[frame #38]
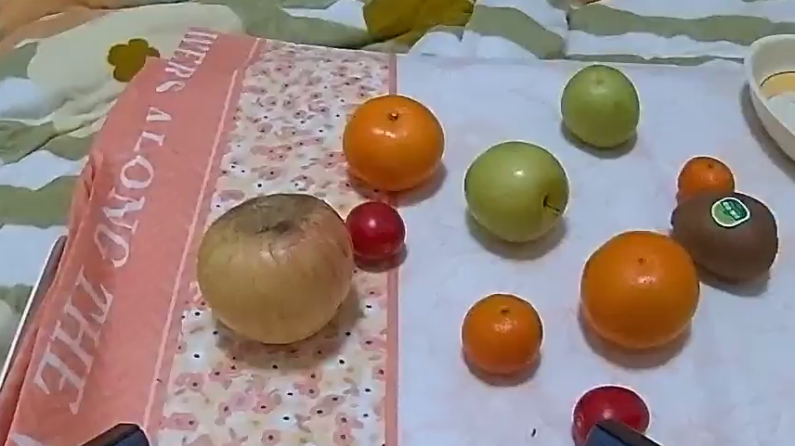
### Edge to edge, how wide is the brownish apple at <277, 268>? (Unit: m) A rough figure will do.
0.07 m.

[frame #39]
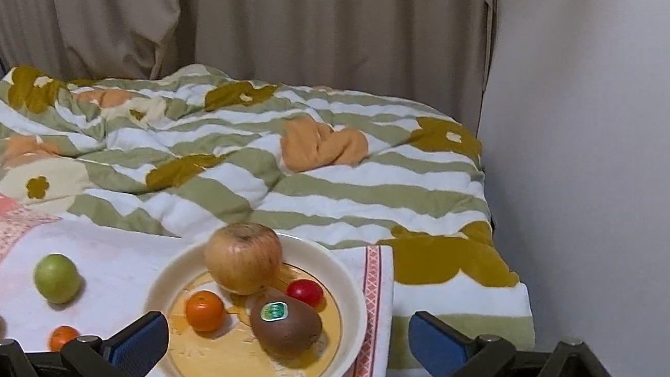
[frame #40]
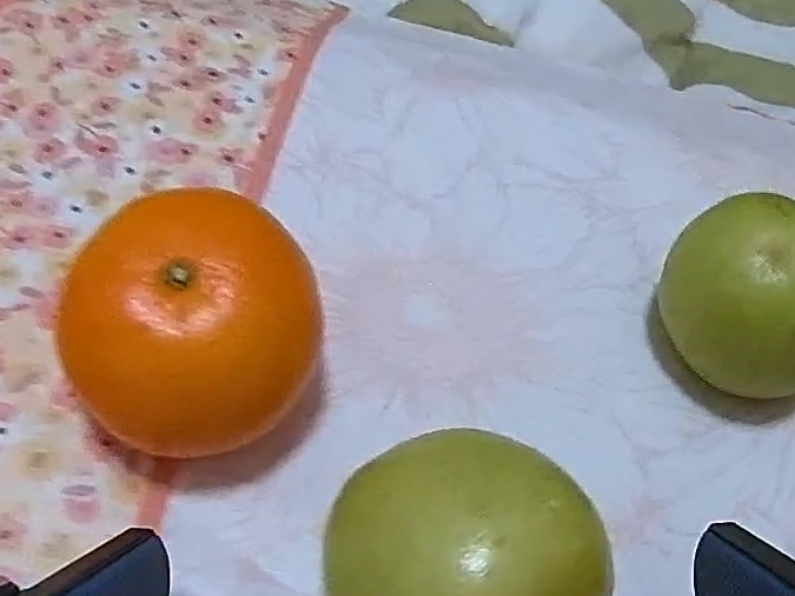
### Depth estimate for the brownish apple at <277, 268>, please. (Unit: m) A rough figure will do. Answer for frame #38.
0.29 m.

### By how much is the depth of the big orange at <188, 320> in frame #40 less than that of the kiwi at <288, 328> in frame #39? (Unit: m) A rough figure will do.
0.13 m.

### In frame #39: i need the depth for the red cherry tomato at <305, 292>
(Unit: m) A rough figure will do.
0.35 m.

